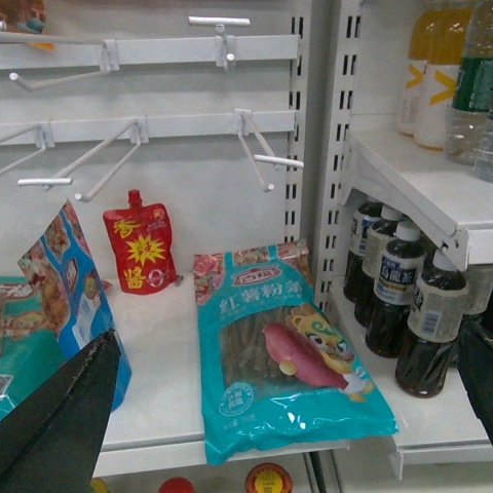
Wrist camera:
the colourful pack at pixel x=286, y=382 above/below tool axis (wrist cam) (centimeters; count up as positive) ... -28.9
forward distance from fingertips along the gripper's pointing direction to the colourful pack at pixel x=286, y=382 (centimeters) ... 25.3
